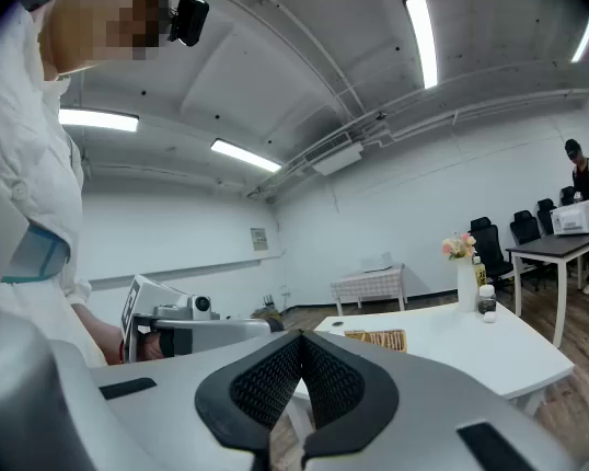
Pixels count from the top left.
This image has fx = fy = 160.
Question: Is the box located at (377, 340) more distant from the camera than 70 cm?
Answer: no

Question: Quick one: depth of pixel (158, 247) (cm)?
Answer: around 229.3 cm

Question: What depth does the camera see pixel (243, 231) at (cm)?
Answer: around 361.8 cm

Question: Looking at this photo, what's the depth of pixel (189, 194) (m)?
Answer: around 2.904 m

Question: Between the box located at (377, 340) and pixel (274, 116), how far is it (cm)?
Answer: around 300.5 cm

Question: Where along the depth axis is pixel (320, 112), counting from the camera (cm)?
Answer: around 241.1 cm

